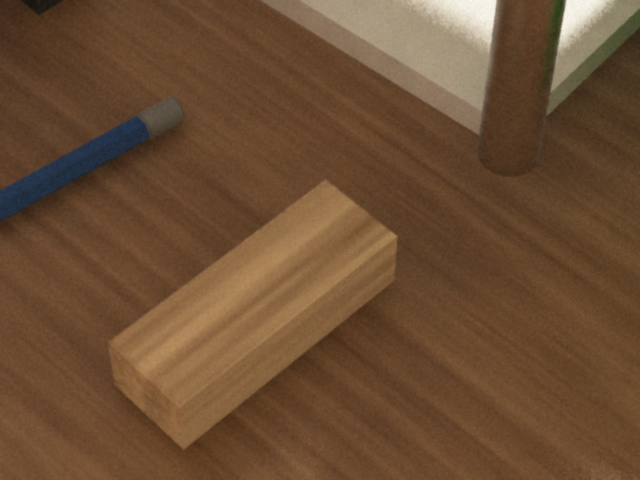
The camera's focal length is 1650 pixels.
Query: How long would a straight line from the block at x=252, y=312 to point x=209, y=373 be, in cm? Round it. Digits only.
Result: 2
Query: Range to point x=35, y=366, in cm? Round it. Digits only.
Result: 44
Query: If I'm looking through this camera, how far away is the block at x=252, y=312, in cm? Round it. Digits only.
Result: 42
